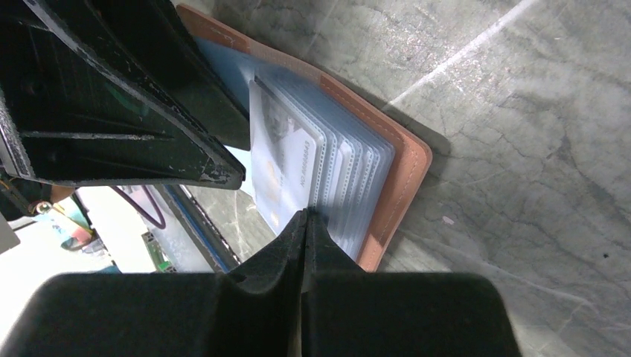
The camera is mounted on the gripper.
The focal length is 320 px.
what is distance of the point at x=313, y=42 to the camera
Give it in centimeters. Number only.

13.4

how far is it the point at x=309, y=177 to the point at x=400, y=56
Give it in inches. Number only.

2.2

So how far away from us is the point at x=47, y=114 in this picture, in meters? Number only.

0.120

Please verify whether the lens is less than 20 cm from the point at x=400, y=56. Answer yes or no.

yes

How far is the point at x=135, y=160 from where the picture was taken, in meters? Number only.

0.141

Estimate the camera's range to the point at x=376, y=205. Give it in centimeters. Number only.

13.3

